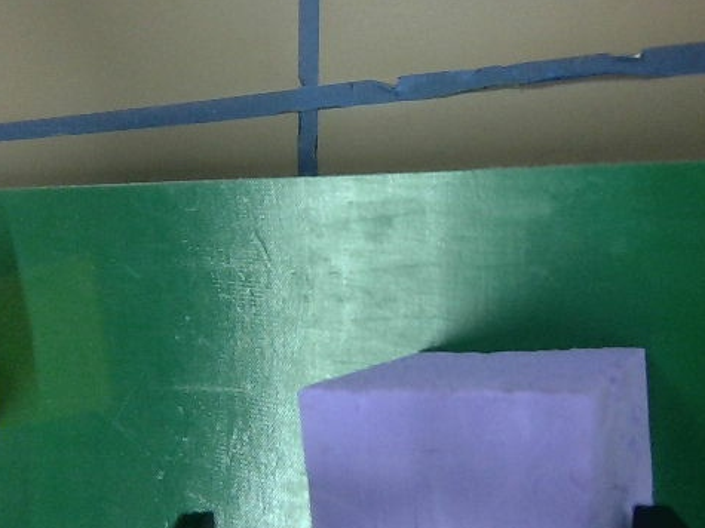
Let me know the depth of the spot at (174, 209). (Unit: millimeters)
230
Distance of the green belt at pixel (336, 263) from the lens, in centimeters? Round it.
20
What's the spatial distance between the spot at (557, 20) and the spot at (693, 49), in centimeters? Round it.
5
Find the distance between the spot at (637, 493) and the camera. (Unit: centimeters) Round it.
15
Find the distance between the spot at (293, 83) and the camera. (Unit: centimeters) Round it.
29
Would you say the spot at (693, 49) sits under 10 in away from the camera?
yes
